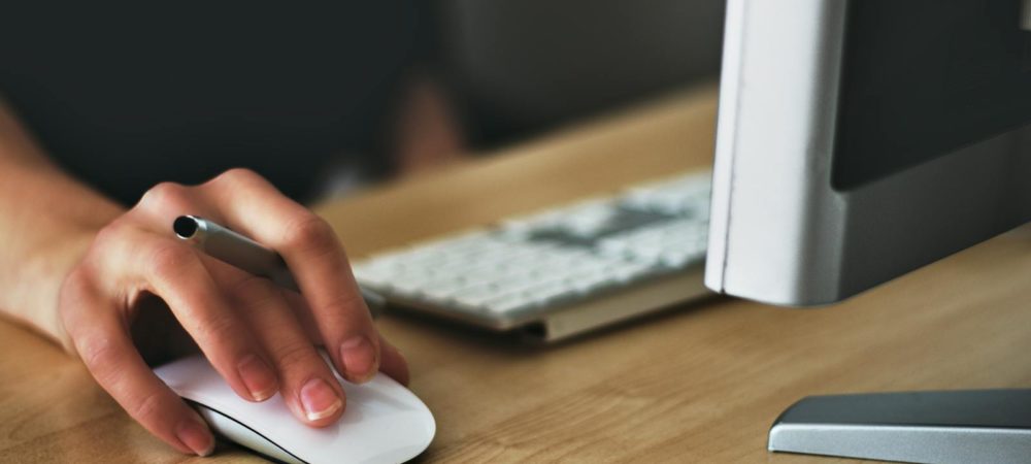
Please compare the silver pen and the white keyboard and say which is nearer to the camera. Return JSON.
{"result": "silver pen"}
